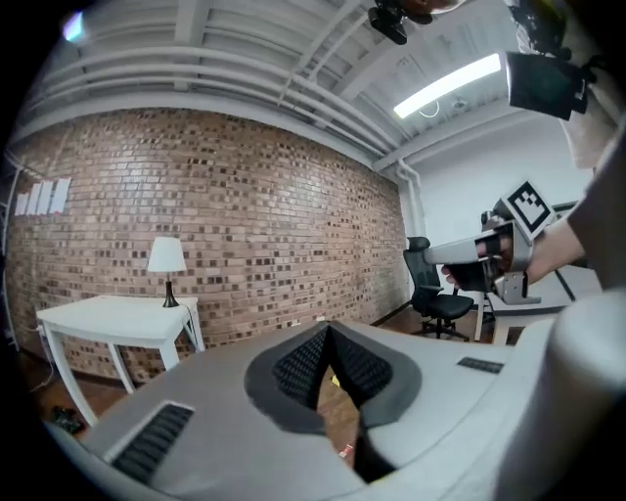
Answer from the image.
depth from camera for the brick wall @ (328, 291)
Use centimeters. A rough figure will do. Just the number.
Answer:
141
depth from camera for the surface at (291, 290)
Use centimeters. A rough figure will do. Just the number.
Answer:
121
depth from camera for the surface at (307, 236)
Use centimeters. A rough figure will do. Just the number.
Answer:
135
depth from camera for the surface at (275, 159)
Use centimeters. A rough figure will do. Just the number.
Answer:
122
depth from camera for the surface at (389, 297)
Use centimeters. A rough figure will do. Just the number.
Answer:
203
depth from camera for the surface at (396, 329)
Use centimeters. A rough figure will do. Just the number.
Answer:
163
